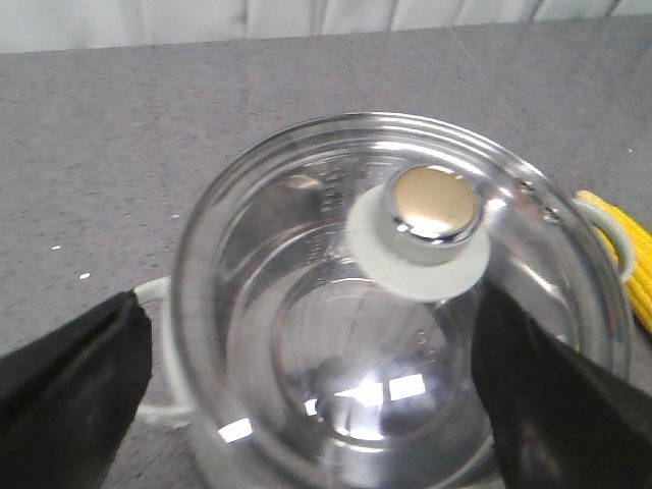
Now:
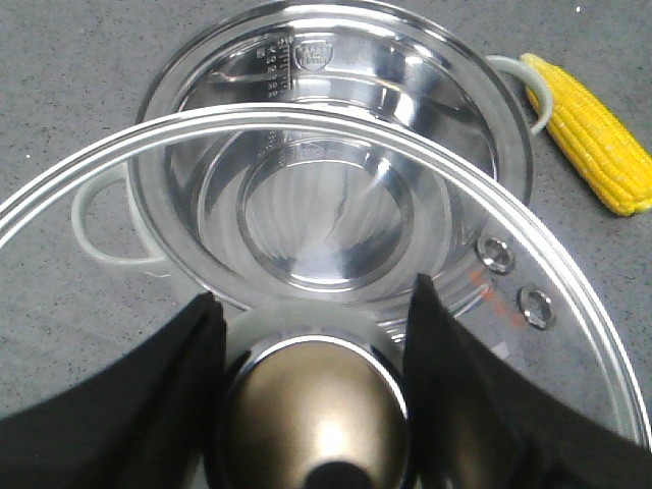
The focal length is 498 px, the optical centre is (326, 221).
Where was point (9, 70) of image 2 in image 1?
[58, 156]
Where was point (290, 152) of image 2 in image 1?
[340, 272]
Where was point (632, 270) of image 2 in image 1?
out of view
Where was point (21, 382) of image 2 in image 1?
out of view
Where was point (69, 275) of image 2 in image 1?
hidden
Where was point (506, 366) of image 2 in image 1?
on the gripper
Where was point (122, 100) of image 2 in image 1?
[167, 196]
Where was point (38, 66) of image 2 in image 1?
[87, 155]
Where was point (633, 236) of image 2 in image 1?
out of view
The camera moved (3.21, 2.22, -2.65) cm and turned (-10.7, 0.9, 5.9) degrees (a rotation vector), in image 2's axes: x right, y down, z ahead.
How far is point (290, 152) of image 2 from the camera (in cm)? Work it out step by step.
Match in image 1: (340, 272)
Lens distortion: small
Without the rotation = (340, 272) rotated by (10.7, -0.9, -5.9) degrees = (333, 178)
Shift in x = 333 - 290 = 43 px
Pixels from centre = 333 - 326 = 7 px
Depth = (focal length * move right - pixels from centre * move ahead) / shift = (498 * 3.21 - 7 * (-2.65)) / 43 = (1598.58 - (-18.55)) / 43 = 1617.13 / 43 = 37.6 cm
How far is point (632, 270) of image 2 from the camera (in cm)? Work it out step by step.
Match in image 1: out of view, so can't triangulate
Estimated depth ≈ 42.1 cm
